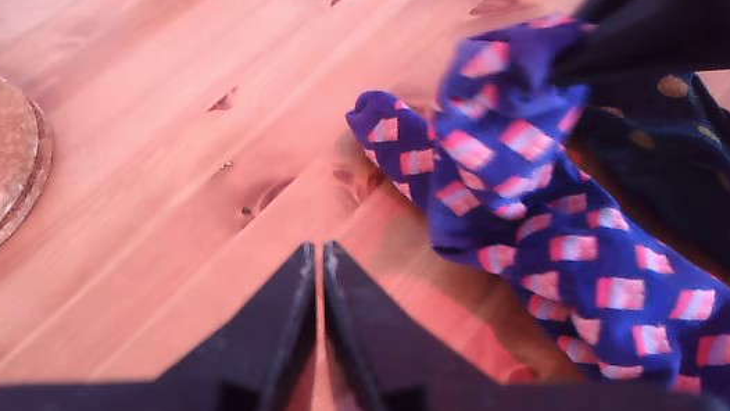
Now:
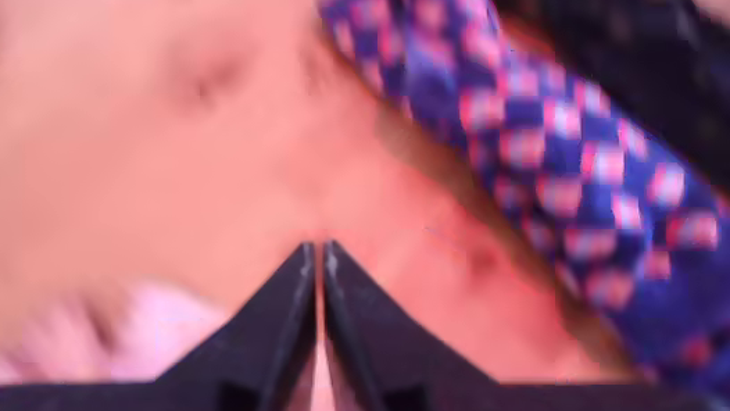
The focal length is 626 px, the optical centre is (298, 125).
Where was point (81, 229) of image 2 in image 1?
[129, 345]
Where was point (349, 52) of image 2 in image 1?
[378, 166]
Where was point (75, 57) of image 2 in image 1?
[128, 178]
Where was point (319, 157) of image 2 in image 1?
hidden
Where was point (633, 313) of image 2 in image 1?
out of view
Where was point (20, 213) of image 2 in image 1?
[74, 329]
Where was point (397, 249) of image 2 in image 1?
hidden
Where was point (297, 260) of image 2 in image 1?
on the gripper
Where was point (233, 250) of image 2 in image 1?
hidden
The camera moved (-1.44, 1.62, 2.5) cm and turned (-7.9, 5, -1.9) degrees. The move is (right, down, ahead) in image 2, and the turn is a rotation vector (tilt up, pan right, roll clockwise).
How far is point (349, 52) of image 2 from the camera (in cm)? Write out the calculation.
In image 1: (378, 166)
Lens distortion: small
With the camera's turn undone = (378, 166) rotated by (7.9, -5, 1.9) degrees = (323, 81)
Disparity in y = 81 - 52 = 29 px
Pixels from centre = 81 - 125 = -44 px
Depth = (focal length * move down - pixels from centre * move ahead) / disparity = (626 * 1.62 - (-44) * 2.5) / 29 = (1014.12 - (-110)) / 29 = 1124.12 / 29 = 38.8 cm
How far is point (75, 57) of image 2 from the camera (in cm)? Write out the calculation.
In image 1: (128, 178)
Lens distortion: small
With the camera's turn undone = (128, 178) rotated by (7.9, -5, 1.9) degrees = (68, 85)
Disparity in y = 85 - 57 = 28 px
Pixels from centre = 85 - 125 = -40 px
Depth = (focal length * move down - pixels from centre * move ahead) / disparity = (626 * 1.62 - (-40) * 2.5) / 28 = (1014.12 - (-100)) / 28 = 1114.12 / 28 = 39.8 cm
